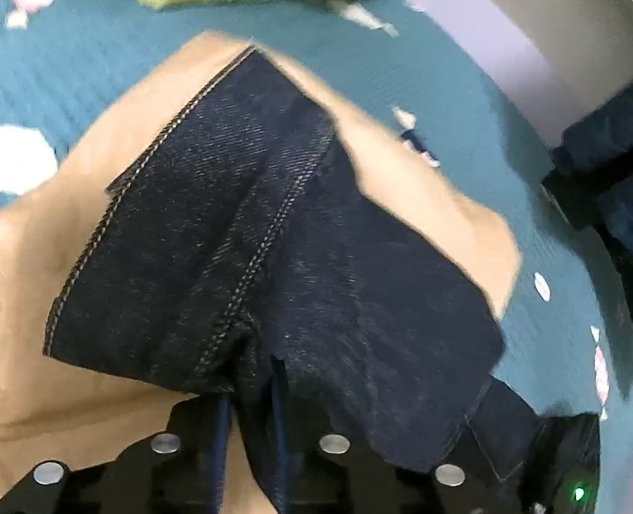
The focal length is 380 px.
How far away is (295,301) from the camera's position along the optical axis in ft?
0.398

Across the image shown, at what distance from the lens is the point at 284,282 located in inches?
4.74

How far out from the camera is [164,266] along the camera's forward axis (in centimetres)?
10.8

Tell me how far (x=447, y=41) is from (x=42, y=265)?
0.810 meters

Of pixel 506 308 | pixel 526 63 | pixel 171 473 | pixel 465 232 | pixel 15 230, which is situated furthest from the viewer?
pixel 526 63

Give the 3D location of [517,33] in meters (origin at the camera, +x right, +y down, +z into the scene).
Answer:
(0.438, -0.457, 0.608)

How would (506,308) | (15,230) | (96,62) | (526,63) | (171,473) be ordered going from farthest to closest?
(526,63) → (506,308) → (96,62) → (15,230) → (171,473)

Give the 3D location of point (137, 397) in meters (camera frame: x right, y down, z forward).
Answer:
(-0.067, 0.054, 0.127)

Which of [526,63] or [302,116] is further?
[526,63]

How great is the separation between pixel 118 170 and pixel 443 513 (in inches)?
6.53

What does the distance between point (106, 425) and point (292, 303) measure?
87 mm

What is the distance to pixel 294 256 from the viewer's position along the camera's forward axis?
12.4 centimetres

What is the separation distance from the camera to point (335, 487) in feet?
0.220

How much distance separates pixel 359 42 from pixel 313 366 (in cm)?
52.3

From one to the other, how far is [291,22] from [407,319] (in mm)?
455

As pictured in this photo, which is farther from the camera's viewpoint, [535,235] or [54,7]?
[535,235]

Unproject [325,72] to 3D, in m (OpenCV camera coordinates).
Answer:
(0.018, -0.223, 0.425)

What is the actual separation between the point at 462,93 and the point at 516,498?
608 millimetres

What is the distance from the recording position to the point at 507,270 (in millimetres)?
204

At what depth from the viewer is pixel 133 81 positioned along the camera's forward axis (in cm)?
30.5

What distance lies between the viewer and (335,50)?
1.504ft

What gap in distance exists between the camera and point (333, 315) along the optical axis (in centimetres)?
13.0

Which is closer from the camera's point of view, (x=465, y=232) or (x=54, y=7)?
(x=465, y=232)
